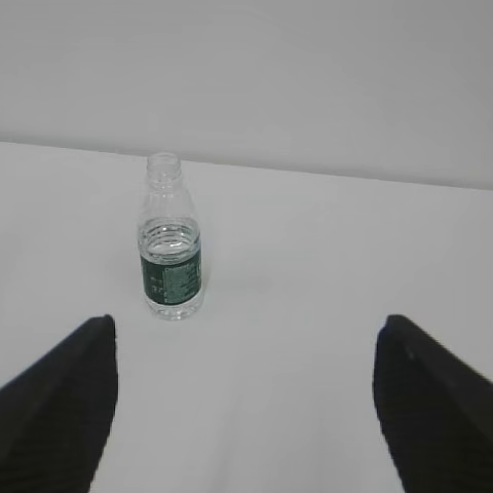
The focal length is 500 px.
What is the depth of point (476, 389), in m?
0.084
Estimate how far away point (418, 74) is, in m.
0.661
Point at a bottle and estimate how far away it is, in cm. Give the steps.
Pixel: (171, 237)
Edges: (138, 238), (200, 233)
Apparent size = √((200 - 138)² + (238 - 233)²) = 62 px
Physical size ≈ 5.8 cm
Distance = focal length × physical size / apparent size = 500 × 5.8 / 62 = 46.8 cm
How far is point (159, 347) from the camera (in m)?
0.490
